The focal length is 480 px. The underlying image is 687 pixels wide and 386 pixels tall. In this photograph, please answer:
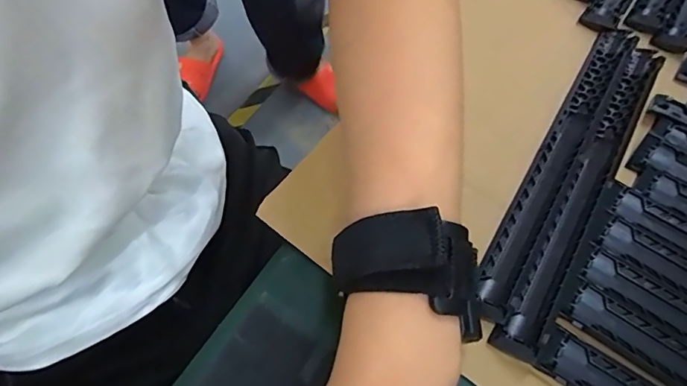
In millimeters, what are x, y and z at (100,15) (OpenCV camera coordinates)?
(-94, -69, 185)

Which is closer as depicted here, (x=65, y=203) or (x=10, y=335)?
(x=65, y=203)

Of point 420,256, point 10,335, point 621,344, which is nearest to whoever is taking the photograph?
point 420,256

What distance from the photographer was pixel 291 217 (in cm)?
27.7

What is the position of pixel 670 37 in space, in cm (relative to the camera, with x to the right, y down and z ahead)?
(23.1, -11.0, 33.8)

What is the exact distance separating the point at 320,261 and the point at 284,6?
664 mm

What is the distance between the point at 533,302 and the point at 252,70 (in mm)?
991

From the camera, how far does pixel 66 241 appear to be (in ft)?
0.78

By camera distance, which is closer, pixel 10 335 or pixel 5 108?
pixel 5 108

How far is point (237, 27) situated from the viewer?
1004 millimetres

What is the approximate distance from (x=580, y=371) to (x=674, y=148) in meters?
0.15

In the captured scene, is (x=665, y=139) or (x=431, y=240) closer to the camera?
(x=431, y=240)

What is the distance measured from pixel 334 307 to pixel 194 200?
0.14 meters

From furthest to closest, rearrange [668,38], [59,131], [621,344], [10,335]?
[668,38] → [10,335] → [621,344] → [59,131]

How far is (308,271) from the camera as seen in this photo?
0.879 ft

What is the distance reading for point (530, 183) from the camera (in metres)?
0.29

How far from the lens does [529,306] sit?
0.25 m

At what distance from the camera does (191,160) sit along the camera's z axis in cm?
35.2

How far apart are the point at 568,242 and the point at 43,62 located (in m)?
0.27

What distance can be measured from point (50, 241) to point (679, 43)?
0.41 metres

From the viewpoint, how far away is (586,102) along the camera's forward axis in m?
0.31

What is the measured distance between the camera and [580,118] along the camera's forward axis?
30.6 centimetres

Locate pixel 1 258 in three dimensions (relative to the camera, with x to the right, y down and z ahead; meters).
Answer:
(-0.153, 0.030, 0.215)
